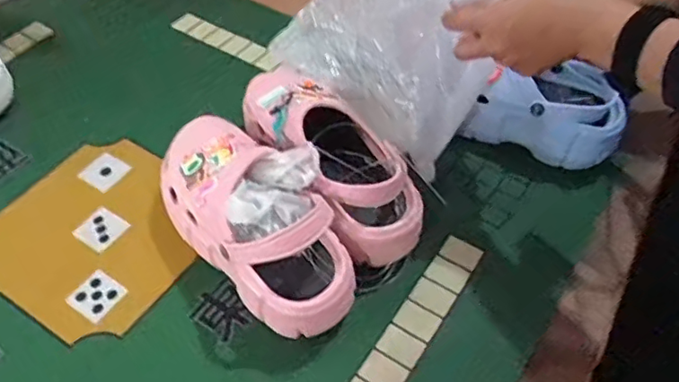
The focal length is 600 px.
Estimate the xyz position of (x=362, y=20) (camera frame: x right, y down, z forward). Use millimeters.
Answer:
(25, -188, 656)

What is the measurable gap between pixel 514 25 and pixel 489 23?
2.5 centimetres

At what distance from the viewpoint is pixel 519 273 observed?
1.975ft

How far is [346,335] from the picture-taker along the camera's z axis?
1.769 feet

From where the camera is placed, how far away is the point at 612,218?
65.3 cm

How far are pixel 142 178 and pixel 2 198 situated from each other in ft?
0.54

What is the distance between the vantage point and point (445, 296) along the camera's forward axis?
58.7 centimetres

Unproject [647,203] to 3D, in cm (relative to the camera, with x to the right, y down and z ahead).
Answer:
(34.0, 1.3, 66.1)

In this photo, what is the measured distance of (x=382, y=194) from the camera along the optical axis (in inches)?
21.39

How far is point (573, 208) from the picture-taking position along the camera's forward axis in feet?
2.16

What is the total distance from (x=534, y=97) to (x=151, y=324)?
0.46 m

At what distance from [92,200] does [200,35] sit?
1.032ft

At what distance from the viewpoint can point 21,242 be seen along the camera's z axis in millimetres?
623

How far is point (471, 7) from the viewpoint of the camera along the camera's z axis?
0.52 meters

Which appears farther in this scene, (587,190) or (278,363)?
(587,190)

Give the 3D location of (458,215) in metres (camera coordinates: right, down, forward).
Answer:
(0.127, 0.026, 0.637)

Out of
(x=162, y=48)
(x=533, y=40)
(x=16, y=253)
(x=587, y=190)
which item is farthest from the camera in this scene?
(x=162, y=48)

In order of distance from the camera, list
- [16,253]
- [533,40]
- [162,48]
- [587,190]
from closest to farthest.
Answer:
[533,40] → [16,253] → [587,190] → [162,48]

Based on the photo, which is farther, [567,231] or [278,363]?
[567,231]

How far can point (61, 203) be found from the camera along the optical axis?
0.66 metres

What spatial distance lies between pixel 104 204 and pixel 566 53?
496mm

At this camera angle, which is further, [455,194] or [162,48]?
[162,48]

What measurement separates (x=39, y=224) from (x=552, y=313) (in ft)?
1.76
